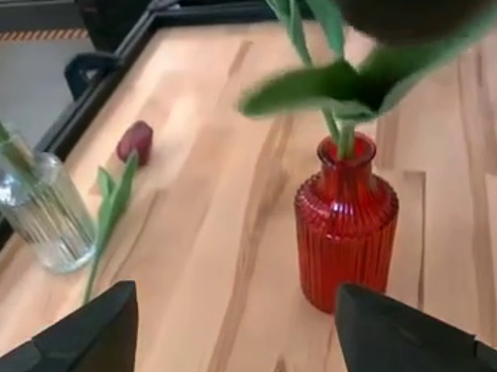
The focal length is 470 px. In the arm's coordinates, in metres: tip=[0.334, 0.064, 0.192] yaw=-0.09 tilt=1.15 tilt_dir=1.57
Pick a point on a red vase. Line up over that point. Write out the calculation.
Red vase: at (346, 207)
Going straight down, the gripper lands: below the picture
Offset right in the picture: about 0.053 m
Offset up in the picture: about 0.121 m
Picture right, in the arm's axes = (cos(yaw), sin(yaw)) = (cos(-0.09), sin(-0.09)) = (0.996, -0.090)
Picture up, in the arm's axes = (-sin(yaw), cos(yaw)) = (0.090, 0.996)
Move = offset right * picture right + offset up * picture up = 0.053 * (0.996, -0.090) + 0.121 * (0.090, 0.996) = (0.064, 0.116) m
New position = tip + move = (0.334, 0.064) + (0.064, 0.116) = (0.398, 0.180) m
Length of the move = sqrt(0.064^2 + 0.116^2) = 0.132 m
Already lined up (within 0.02 m)? 0.132 >= 0.02, so no
